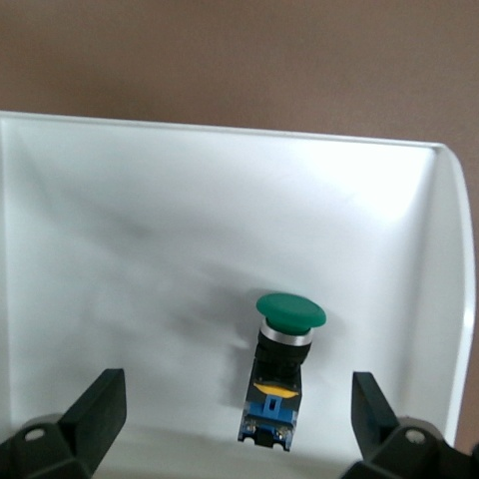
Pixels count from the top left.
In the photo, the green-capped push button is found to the right of the gripper.
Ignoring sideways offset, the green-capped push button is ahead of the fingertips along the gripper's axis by 4.8 cm.
